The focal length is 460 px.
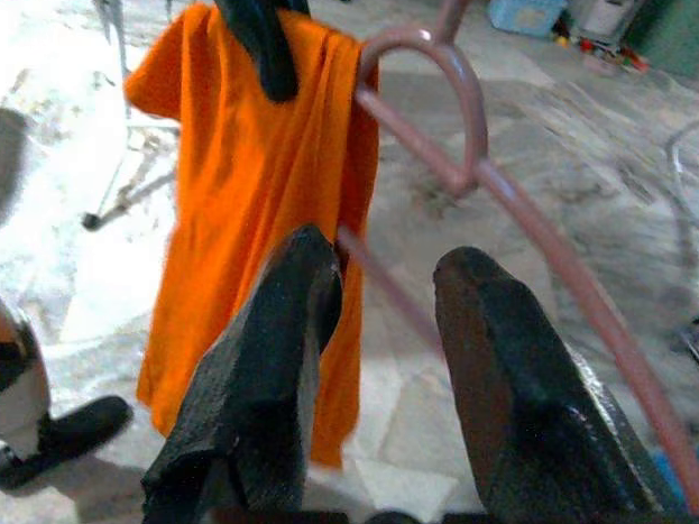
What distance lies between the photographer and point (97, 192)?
3.502ft

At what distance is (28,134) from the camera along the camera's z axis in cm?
114.7

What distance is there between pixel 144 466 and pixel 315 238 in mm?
787

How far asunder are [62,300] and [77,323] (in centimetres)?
6.6

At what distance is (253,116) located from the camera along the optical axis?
235 millimetres

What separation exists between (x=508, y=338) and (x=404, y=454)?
2.751ft

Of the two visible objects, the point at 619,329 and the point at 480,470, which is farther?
the point at 619,329

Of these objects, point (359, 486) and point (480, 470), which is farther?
point (359, 486)

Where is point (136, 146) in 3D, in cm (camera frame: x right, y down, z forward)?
(-56.2, -30.5, 118.8)

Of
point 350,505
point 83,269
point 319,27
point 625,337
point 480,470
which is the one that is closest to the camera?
point 480,470

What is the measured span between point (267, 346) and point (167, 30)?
25.1 cm

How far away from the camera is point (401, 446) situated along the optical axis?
0.837m

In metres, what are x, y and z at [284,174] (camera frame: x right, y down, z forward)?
(-0.031, -0.042, 0.217)

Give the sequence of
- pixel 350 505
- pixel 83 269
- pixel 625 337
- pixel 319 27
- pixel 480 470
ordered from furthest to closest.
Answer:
pixel 83 269 → pixel 350 505 → pixel 319 27 → pixel 625 337 → pixel 480 470

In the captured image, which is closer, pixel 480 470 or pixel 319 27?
pixel 480 470

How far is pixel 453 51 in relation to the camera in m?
0.162

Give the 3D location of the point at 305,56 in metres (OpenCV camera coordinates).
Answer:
(-0.020, -0.093, 0.205)

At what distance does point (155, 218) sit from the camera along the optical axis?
3.445 feet

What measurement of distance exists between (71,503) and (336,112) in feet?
2.516

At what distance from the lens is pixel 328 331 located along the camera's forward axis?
0.090 meters

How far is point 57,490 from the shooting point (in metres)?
0.689

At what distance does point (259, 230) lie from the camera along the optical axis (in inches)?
9.04

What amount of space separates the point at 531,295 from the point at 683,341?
1.228 meters
